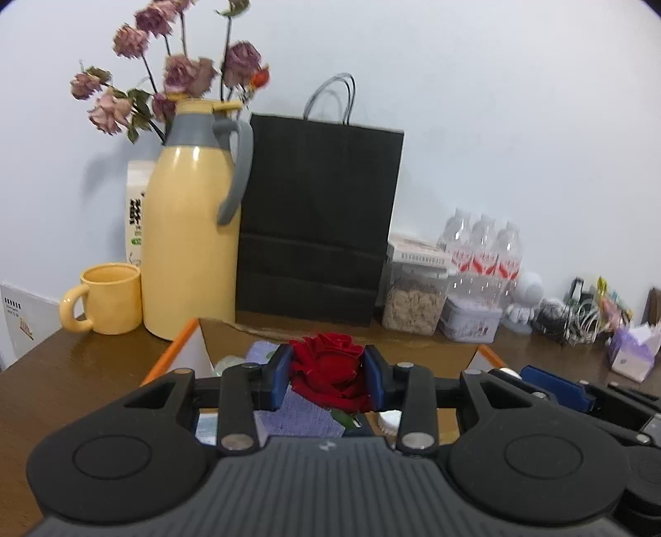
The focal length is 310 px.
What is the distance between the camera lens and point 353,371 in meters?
0.135

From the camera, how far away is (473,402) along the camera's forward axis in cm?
7.5

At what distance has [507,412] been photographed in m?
0.064

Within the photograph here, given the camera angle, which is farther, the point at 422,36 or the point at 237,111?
the point at 422,36

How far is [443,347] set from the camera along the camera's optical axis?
32.7cm

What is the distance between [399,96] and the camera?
519 millimetres

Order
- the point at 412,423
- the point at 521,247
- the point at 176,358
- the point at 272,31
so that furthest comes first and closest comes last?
the point at 521,247, the point at 272,31, the point at 176,358, the point at 412,423

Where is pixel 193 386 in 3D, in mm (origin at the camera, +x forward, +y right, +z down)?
(91, -45, 37)

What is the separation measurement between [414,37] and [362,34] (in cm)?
10.9

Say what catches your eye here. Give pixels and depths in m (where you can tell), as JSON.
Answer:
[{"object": "brown wooden table", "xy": [62, 372]}, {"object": "red fabric rose", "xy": [326, 364], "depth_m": 0.138}, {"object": "black paper bag", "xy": [318, 214], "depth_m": 0.478}, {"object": "yellow ceramic mug", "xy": [110, 297], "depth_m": 0.328}, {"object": "lavender cloth", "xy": [298, 413]}]

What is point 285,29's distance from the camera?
0.473 m

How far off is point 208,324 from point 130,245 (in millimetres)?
239

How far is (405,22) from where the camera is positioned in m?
0.466

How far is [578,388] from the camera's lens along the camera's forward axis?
5.99 inches

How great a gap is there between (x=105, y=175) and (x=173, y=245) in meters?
0.440

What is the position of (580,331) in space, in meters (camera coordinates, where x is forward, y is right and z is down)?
(0.554, 0.610, 0.135)

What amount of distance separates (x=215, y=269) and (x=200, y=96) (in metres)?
0.253

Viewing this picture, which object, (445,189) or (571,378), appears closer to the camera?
(571,378)
